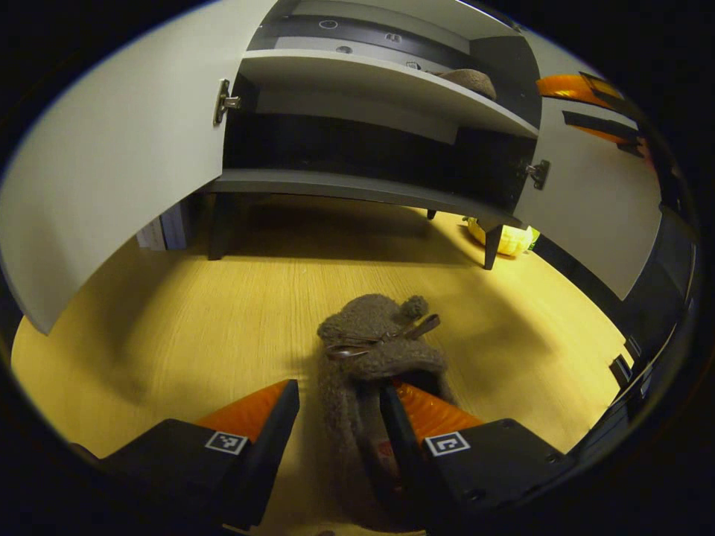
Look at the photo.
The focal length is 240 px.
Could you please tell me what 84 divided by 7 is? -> 84 divided by 7 is 12.
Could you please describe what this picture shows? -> A gripper with black and orange fingers is at a fuzzy brown shoe on a light wooden surface, in front of an open cabinet with white doors.
what depth is the surface at [458, 429] at -> Roughly 75 mm.
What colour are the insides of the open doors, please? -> White or light grey
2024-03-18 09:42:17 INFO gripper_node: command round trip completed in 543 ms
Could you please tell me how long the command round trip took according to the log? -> The command round trip took 543 ms.
Which one is more distant from the lens: the wooden floor at pixel [185, 327] or the fuzzy brown shoe at pixel [372, 356]? -> The wooden floor.
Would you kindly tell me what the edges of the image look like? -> Dark and curved, like a fisheye view
Give the depth of the shoe cabinet at pixel [378, 187] relative to the camera. -> Roughly 281 mm.
